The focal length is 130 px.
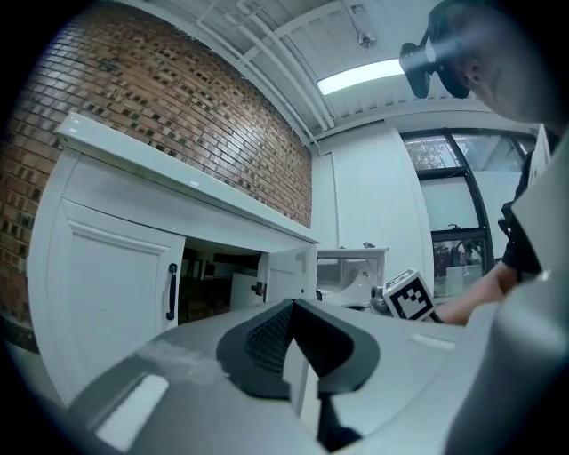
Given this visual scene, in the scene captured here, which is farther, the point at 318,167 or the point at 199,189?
the point at 318,167

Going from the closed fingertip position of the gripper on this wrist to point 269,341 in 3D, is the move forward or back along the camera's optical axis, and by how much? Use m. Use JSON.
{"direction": "back", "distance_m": 0.041}

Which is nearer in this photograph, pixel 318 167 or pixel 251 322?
pixel 251 322

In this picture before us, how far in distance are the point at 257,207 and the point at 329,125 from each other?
7.188ft

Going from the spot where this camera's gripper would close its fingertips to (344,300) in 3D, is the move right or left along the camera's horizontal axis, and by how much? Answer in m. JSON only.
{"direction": "right", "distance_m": 0.397}

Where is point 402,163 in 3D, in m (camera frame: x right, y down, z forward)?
(1.370, -0.777, 1.211)

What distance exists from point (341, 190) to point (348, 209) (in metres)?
0.28

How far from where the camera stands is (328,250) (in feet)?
3.06

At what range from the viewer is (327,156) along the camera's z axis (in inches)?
73.45

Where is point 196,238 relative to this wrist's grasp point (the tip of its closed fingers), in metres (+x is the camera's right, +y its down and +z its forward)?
(-0.223, -0.031, 0.173)

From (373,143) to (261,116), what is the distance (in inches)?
58.76

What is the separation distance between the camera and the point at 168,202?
232mm

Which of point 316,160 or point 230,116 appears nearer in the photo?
point 230,116

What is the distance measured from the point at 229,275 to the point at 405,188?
1836mm

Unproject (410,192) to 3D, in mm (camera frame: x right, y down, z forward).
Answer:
(1328, -398, 1119)

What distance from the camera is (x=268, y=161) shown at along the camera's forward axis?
119.7 cm

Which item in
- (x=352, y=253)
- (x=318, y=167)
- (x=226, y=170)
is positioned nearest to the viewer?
(x=226, y=170)

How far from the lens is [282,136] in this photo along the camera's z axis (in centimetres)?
141.2

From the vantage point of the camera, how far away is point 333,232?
1557mm

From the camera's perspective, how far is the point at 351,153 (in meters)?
1.64

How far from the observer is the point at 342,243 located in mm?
1457

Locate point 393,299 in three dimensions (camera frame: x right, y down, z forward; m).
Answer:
(0.147, 0.098, 0.144)

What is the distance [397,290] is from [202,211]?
1.346 ft

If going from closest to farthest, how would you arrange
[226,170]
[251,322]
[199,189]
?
[251,322] → [199,189] → [226,170]

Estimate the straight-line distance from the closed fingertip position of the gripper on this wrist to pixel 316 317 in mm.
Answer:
36

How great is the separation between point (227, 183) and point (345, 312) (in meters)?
0.96

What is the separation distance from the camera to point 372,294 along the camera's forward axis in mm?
204
